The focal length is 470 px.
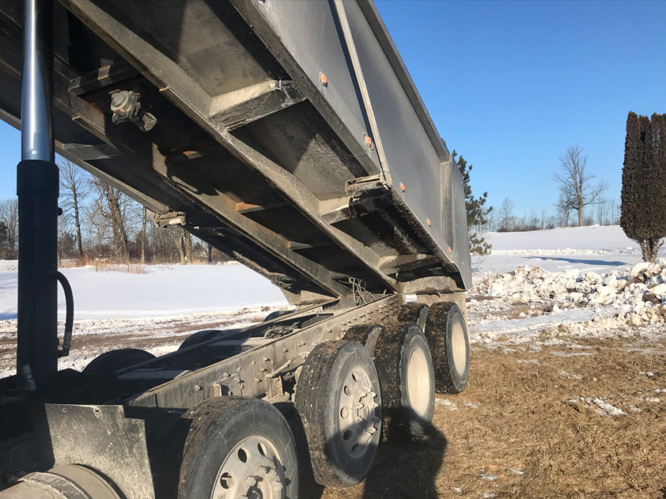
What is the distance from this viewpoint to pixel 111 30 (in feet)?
7.21

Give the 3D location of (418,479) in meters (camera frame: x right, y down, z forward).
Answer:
(0.65, 1.75, 3.56)

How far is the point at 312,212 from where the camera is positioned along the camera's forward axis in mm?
3900

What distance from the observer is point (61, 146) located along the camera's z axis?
3.45 meters

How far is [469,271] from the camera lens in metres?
6.72

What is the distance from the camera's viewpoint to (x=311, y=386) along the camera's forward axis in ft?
10.5

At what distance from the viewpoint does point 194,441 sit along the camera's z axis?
2088mm

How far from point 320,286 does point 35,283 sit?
3.88m

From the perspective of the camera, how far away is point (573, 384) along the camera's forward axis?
227 inches

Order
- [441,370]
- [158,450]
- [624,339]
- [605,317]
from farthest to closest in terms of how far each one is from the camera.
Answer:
1. [605,317]
2. [624,339]
3. [441,370]
4. [158,450]

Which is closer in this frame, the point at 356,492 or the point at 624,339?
the point at 356,492

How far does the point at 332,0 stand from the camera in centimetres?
290

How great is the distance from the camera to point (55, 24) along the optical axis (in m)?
2.47

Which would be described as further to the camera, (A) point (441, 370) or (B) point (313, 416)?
(A) point (441, 370)

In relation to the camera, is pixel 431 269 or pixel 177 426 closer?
pixel 177 426

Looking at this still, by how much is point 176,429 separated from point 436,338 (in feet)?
12.5

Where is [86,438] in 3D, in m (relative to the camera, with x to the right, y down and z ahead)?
(-1.07, 0.82, 2.04)

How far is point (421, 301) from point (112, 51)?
500 cm

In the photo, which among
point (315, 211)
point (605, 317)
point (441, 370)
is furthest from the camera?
point (605, 317)

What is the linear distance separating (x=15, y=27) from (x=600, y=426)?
5389 millimetres

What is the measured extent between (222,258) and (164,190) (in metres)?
49.8

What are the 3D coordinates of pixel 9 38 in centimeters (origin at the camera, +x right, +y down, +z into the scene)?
(-170, -111, 247)

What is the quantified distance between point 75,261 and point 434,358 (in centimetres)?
3234
